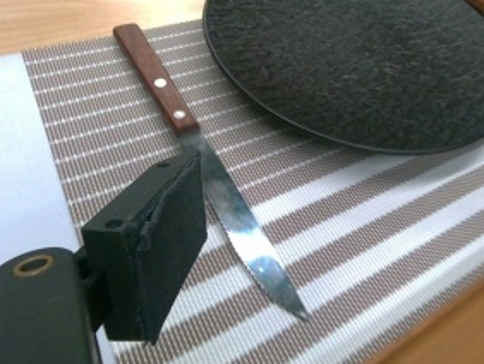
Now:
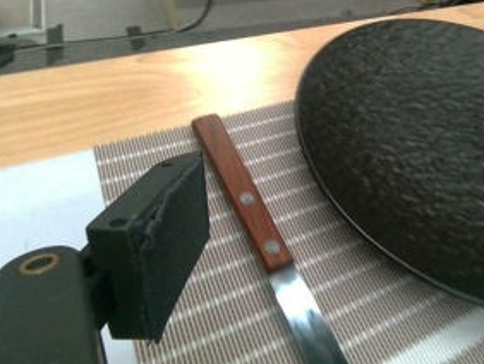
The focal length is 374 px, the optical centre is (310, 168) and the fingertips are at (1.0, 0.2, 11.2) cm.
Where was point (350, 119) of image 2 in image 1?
[256, 26]
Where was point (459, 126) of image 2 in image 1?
[353, 34]
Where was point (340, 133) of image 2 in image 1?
[245, 35]
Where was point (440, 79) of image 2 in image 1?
out of view
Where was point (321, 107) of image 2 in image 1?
[228, 15]
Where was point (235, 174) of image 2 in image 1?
[152, 67]
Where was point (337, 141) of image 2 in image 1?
[241, 40]
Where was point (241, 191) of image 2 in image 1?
[155, 78]
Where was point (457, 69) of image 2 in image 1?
out of view
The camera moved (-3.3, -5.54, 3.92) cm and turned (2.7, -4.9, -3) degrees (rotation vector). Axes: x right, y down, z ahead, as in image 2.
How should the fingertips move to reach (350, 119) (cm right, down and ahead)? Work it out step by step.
In image 1: (256, 26)
Lens distortion: small
With the camera's turn undone = (256, 26) rotated by (-2.7, 4.9, 3) degrees = (296, 45)
Parallax in y = 45 - 119 = -74 px
Pixels from centre = 45 - 168 = -123 px
Depth = (focal length * move down - pixels from centre * move ahead) / parallax = (374 * (-5.54) - (-123) * 3.92) / (-74) = (-2071.96 - (-482.16)) / (-74) = -1589.8 / (-74) = 21.5 cm
Right of the camera = (x - centre x) * depth / focal length = (350 - 310) * 21.5 / 374 = 2.3 cm
Down from the camera = (y - centre y) * depth / focal length = (119 - 168) * 21.5 / 374 = -2.8 cm
Offset = (right, down, depth) - fingertips = (2.3, -2.8, 21.5) - (1.0, 0.2, 11.2) = (1.3, -3.0, 10.3) cm
Between the fingers? no
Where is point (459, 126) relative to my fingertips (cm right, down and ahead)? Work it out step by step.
In image 1: (353, 34)
Lens distortion: small
With the camera's turn undone = (353, 34) rotated by (-2.7, 4.9, 3) degrees = (391, 55)
Parallax in y = 55 - 126 = -71 px
Pixels from centre = 55 - 168 = -113 px
Depth = (focal length * move down - pixels from centre * move ahead) / parallax = (374 * (-5.54) - (-113) * 3.92) / (-71) = (-2071.96 - (-442.96)) / (-71) = -1629 / (-71) = 22.9 cm
Right of the camera = (x - centre x) * depth / focal length = (459 - 310) * 22.9 / 374 = 9.1 cm
Down from the camera = (y - centre y) * depth / focal length = (126 - 168) * 22.9 / 374 = -2.6 cm
Offset = (right, down, depth) - fingertips = (9.1, -2.6, 22.9) - (1.0, 0.2, 11.2) = (8.1, -2.8, 11.7) cm
Between the fingers? no
